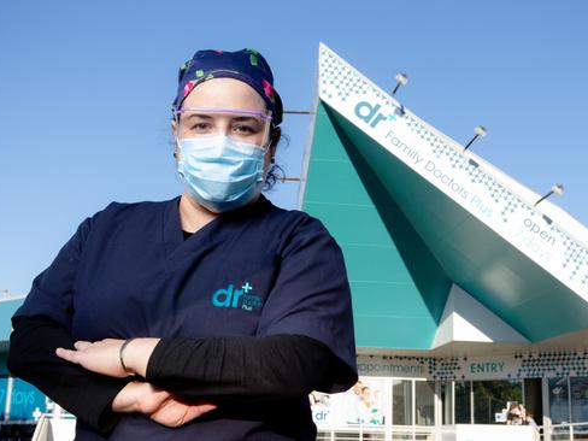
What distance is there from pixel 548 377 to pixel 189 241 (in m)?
18.9

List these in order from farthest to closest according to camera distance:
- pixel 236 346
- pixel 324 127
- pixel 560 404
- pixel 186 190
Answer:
pixel 560 404 → pixel 324 127 → pixel 186 190 → pixel 236 346

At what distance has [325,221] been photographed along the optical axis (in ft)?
54.7

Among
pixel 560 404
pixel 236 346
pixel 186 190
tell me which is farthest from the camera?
pixel 560 404

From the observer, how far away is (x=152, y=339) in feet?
4.75

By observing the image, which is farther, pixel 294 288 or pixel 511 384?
pixel 511 384

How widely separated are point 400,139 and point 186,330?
12684mm

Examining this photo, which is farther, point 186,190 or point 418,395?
point 418,395

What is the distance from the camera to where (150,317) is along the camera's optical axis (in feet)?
4.94

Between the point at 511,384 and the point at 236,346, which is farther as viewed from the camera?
the point at 511,384

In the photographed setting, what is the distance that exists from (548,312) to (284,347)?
14.4 m

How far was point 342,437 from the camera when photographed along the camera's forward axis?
62.0 feet

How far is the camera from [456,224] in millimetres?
14798

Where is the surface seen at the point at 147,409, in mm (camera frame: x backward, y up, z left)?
(-1427, -347, 269)

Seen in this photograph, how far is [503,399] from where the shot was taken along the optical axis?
19733 millimetres

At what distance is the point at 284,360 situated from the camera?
1415 millimetres

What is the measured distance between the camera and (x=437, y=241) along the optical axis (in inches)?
649

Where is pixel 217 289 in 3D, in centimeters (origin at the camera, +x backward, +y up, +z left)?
(-149, -13, 15)

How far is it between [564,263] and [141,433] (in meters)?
12.8

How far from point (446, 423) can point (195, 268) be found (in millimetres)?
19884

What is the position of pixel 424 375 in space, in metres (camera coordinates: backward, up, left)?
(-20.47, -4.14, -3.50)

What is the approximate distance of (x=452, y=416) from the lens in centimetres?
1994

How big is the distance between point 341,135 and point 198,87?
46.0ft
